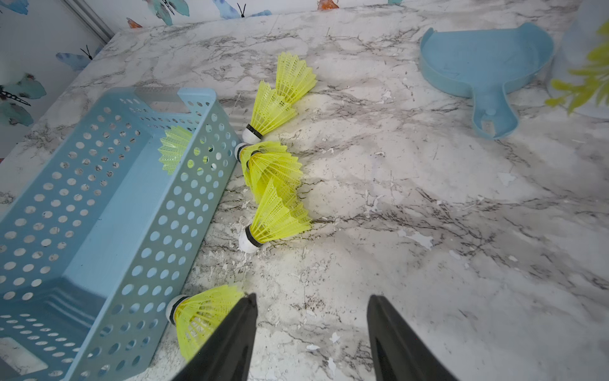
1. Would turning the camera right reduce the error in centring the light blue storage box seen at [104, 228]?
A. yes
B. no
B.
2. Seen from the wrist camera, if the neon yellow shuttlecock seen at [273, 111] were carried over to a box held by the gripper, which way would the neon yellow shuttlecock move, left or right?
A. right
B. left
A.
